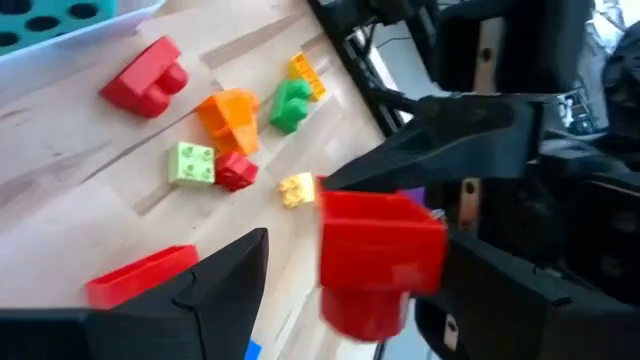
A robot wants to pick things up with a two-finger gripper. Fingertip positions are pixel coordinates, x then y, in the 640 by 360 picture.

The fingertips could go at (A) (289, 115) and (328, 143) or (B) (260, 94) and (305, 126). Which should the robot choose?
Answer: B

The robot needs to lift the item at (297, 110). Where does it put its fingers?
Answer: [[283, 76], [296, 138]]

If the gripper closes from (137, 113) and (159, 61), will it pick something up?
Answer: No

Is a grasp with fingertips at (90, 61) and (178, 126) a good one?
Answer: Yes

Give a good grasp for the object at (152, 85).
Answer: [[117, 57], [177, 112]]

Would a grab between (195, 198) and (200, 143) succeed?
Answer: Yes

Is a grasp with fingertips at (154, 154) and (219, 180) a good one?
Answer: No

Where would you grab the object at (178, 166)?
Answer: [[177, 213], [195, 128]]

